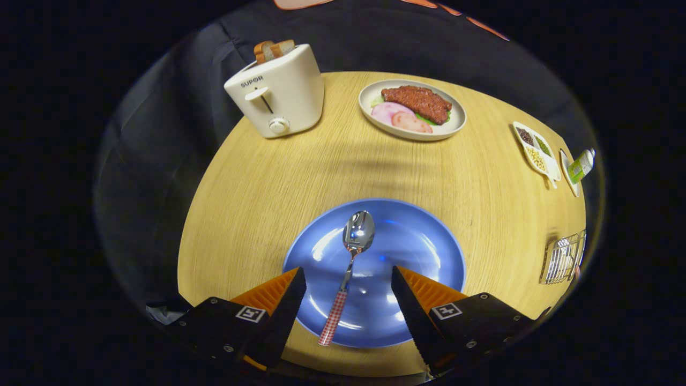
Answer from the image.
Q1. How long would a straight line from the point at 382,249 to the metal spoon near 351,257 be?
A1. 40 mm.

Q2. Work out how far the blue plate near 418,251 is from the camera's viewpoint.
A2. 193 mm.

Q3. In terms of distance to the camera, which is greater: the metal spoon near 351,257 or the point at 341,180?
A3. The point at 341,180.

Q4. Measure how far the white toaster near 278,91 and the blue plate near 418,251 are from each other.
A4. 303 mm.

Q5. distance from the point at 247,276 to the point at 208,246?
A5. 119 mm.

